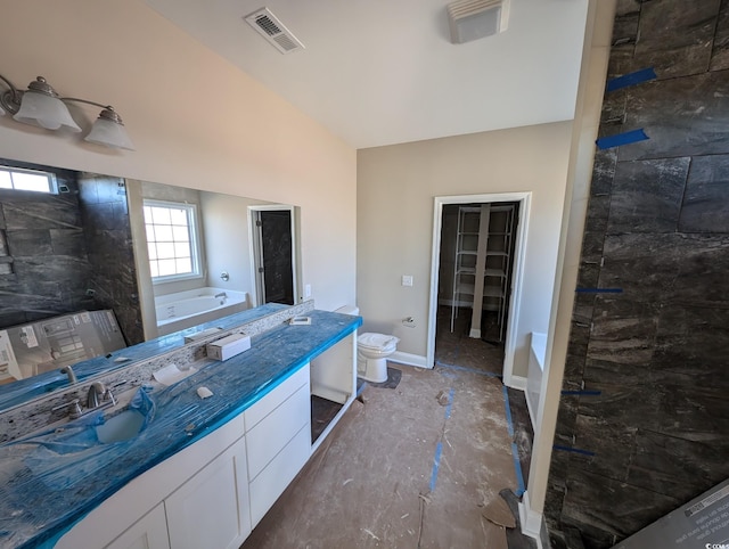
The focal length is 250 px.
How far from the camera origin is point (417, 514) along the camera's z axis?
1493 mm

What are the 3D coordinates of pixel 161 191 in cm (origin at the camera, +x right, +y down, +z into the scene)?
(-109, -44, 137)

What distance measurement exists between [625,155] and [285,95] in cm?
212

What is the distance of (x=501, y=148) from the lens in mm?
2480

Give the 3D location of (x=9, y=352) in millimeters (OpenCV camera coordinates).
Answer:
(-1360, 299, 974)

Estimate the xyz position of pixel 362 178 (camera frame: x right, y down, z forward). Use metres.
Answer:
(-0.02, -1.18, 3.11)

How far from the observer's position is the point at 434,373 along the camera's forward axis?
2.97m

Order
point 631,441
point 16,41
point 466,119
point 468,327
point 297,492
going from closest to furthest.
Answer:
1. point 16,41
2. point 631,441
3. point 297,492
4. point 466,119
5. point 468,327

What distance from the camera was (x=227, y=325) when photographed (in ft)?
5.82

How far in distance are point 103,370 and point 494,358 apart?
3.66 m

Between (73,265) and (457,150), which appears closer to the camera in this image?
(73,265)

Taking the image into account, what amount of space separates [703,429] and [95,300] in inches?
107

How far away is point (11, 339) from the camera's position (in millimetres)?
977

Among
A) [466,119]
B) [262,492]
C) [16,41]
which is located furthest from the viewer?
[466,119]

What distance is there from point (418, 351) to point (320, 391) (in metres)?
1.27

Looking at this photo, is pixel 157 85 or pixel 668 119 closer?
pixel 668 119

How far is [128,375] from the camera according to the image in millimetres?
1228

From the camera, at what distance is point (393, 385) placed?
2742 millimetres

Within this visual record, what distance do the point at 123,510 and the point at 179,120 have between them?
1.71 m

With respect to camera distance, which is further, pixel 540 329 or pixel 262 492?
pixel 540 329

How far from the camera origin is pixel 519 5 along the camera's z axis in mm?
1177

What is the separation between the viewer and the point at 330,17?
4.17 ft

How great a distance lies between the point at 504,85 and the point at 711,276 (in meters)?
1.59
